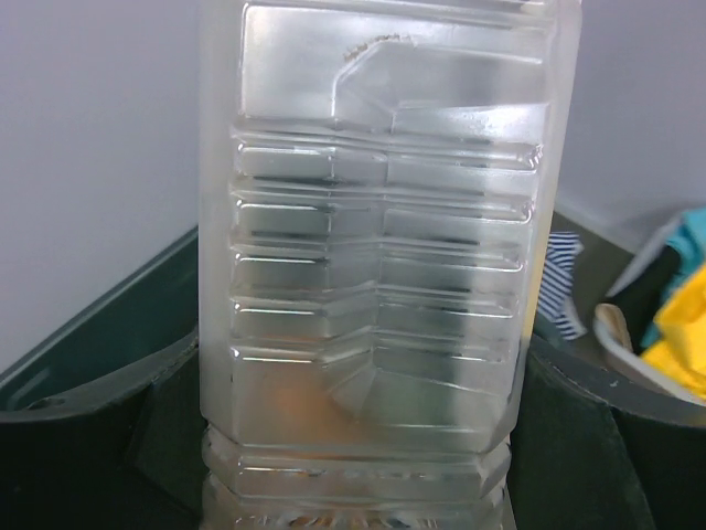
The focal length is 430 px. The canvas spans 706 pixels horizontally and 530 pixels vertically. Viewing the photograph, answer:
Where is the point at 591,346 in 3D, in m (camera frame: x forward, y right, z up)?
(0.601, 0.328, -0.113)

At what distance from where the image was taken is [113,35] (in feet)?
0.803

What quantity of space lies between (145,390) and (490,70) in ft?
0.307

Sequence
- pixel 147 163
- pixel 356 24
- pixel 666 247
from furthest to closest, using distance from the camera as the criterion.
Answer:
pixel 666 247 > pixel 147 163 > pixel 356 24

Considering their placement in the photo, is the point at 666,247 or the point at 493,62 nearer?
the point at 493,62

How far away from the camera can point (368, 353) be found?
95 millimetres

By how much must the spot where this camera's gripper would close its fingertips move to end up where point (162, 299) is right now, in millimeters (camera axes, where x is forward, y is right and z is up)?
(203, -162, -9)

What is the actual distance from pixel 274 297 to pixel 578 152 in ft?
2.308

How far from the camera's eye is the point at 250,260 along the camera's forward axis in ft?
0.299

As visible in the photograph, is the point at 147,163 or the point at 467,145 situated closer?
the point at 467,145

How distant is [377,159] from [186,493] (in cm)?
8.9

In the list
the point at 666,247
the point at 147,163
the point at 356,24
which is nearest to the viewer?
the point at 356,24

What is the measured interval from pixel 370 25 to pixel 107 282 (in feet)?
1.029

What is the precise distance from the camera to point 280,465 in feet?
0.320

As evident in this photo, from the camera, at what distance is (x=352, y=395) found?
0.096 metres

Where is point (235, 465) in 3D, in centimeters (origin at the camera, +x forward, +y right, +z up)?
(9.7, -2.8, -4.5)

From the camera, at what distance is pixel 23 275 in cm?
28.0

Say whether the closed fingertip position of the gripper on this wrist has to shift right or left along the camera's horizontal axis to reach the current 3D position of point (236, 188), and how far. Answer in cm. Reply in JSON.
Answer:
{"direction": "left", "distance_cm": 2.6}

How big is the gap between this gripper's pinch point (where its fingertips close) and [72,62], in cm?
22.7

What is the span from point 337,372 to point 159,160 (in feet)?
0.882

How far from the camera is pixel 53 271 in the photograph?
0.292 m

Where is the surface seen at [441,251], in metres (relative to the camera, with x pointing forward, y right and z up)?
(0.091, 0.018, 0.003)

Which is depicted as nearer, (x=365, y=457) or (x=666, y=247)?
(x=365, y=457)

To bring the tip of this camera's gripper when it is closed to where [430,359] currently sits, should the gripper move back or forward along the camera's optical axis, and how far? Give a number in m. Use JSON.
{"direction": "back", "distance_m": 0.055}

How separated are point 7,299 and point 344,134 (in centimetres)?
30.3

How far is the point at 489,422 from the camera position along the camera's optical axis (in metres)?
0.097

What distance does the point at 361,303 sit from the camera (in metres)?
0.093
